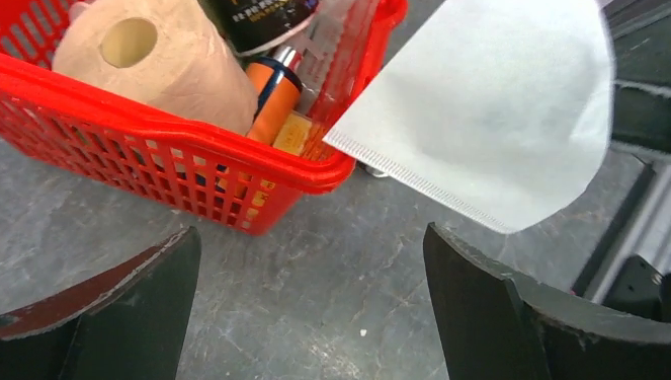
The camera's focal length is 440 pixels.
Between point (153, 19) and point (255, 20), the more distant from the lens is point (255, 20).
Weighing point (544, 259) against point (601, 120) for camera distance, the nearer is point (601, 120).
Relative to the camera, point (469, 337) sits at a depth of 110 mm.
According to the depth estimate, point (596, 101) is 156 mm from the camera.
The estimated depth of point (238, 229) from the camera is 449 mm.
